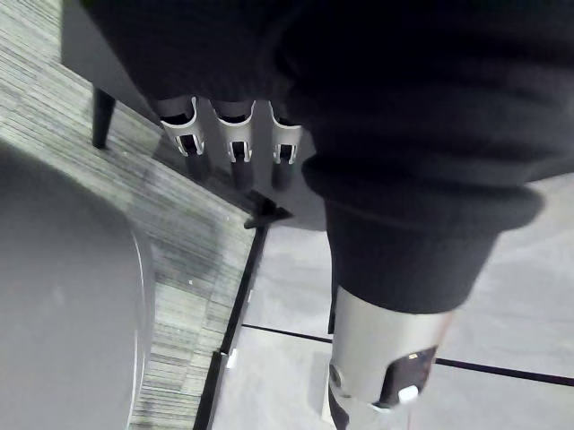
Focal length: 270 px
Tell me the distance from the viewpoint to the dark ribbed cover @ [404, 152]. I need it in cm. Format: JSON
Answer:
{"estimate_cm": 6.3}
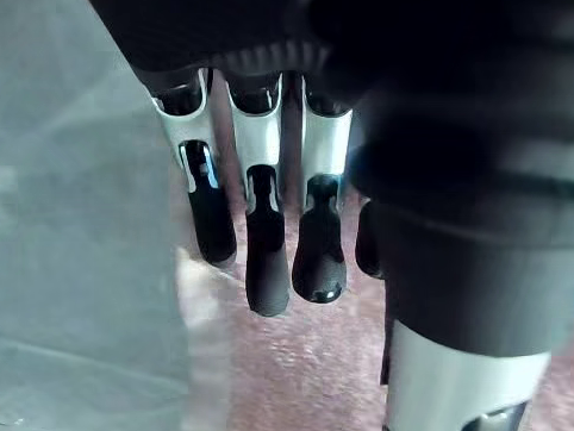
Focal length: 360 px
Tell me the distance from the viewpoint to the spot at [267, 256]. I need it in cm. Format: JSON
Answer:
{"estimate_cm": 13.8}
